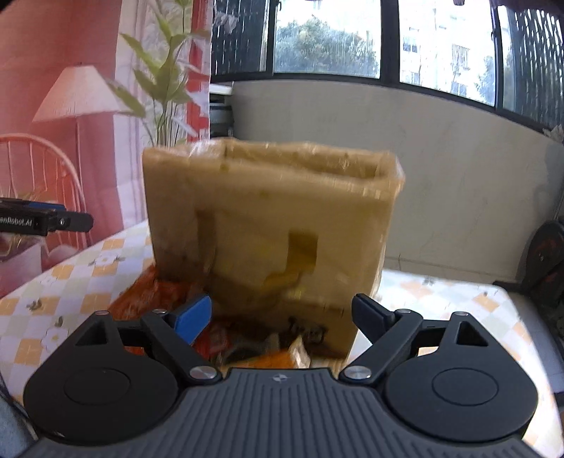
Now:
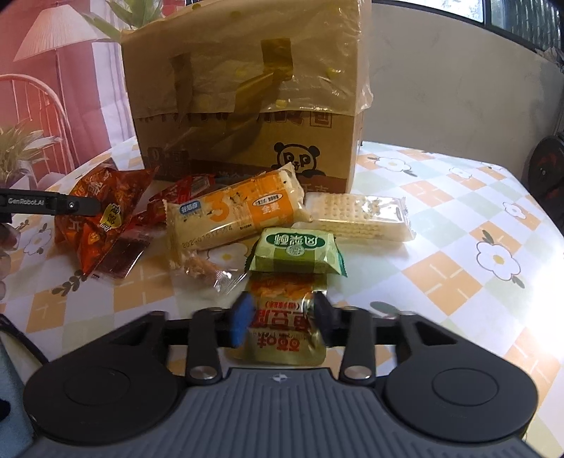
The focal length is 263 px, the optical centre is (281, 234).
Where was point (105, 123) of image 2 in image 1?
[119, 203]
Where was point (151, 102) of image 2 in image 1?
[172, 240]
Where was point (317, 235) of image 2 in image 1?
hidden
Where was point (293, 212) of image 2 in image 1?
hidden
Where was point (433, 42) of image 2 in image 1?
[445, 131]
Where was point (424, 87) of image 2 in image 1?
[432, 178]
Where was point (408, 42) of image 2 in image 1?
[421, 132]
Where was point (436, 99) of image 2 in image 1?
[442, 190]
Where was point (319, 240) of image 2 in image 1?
hidden
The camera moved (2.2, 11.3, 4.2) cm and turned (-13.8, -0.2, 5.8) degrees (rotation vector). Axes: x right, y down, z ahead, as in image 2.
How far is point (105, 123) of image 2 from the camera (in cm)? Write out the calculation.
In image 1: (119, 203)
Lens distortion: too large to triangulate
Estimated depth ≈ 54.3 cm
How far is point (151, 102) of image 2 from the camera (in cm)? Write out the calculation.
In image 1: (172, 240)
Lens distortion: too large to triangulate
Estimated depth ≈ 27.3 cm
